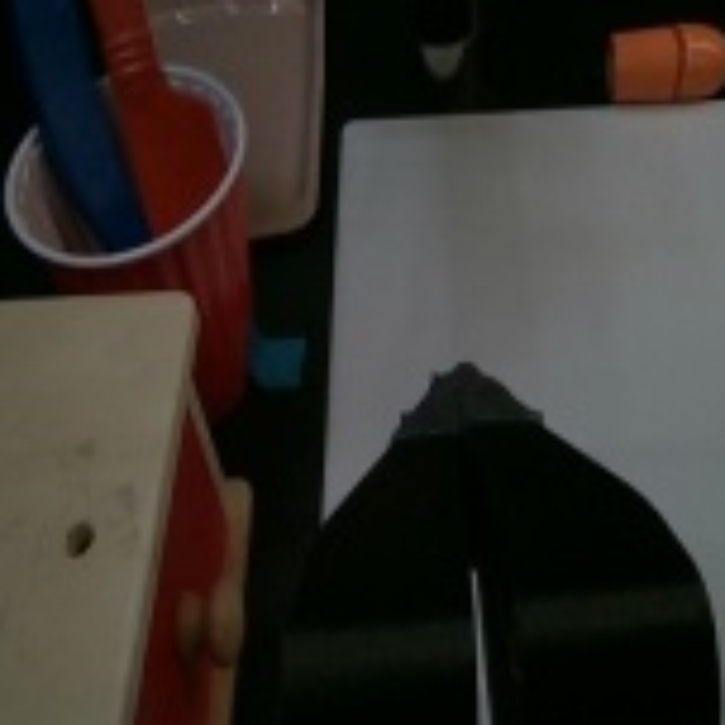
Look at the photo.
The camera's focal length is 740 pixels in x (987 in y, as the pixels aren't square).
Query: Point (107, 164) from point (240, 436), distance? Use inches.
Result: 4.2 inches
Query: distance camera point (240, 436)
Use inches.
Result: 13.6 inches
Query: How far would I have to move to get from point (40, 684) to point (35, 135) in a straight line? Use inches.
Result: 6.7 inches
Query: From the camera's point of view, is point (16, 407) or point (631, 274) farther away?
Result: point (631, 274)
Query: What's the camera depth reading for point (665, 383)? Use inches.
Result: 13.0 inches
